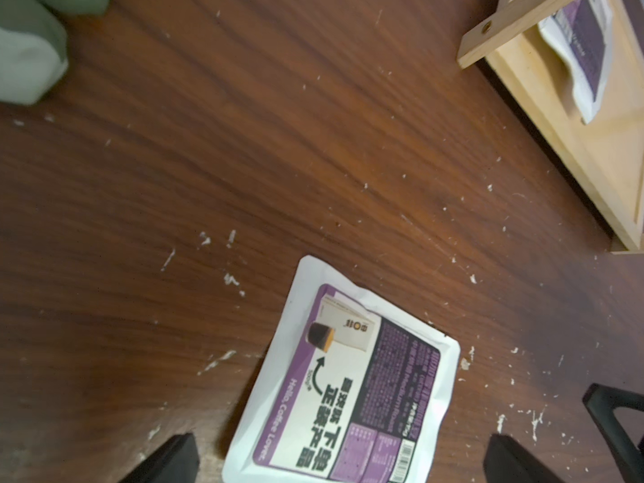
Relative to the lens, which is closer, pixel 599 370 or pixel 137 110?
pixel 137 110

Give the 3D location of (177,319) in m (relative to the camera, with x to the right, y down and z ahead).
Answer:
(-0.057, 0.029, 0.120)

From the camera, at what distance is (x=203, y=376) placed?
0.12 metres

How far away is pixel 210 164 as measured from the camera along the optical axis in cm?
13.0

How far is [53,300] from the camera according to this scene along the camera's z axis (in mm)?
103

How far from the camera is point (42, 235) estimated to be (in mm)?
103

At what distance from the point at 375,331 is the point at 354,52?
14.0 cm

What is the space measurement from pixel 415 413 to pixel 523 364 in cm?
13.7

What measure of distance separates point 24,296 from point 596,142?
399 millimetres

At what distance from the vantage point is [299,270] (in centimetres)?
14.5

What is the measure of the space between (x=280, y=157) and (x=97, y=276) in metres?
0.08

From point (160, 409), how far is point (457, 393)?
0.594 ft

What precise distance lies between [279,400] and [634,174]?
42.3 cm

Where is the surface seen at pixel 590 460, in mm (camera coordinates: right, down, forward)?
(296, 225, 304)

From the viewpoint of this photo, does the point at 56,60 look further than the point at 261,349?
No

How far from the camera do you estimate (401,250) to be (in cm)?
17.9

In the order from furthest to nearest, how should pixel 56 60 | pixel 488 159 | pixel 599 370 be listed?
pixel 599 370 → pixel 488 159 → pixel 56 60

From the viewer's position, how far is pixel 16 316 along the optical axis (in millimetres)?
99

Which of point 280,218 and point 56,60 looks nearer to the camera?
point 56,60

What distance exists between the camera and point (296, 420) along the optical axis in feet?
0.43

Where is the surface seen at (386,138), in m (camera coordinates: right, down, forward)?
(0.038, -0.055, 0.178)

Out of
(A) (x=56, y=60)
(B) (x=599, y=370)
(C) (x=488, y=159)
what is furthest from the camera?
(B) (x=599, y=370)

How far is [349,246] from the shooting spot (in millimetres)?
162
